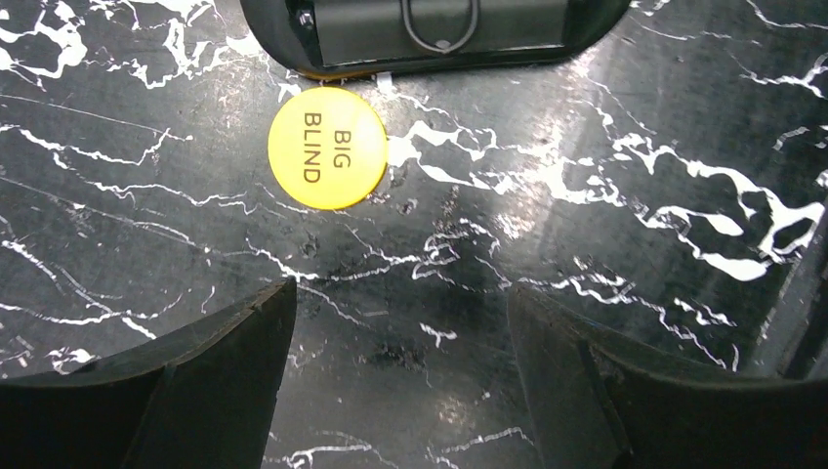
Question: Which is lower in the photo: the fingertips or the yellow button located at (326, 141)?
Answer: The fingertips.

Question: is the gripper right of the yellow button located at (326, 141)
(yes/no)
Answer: Yes.

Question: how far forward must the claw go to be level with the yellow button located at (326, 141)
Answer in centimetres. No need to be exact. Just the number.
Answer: 6

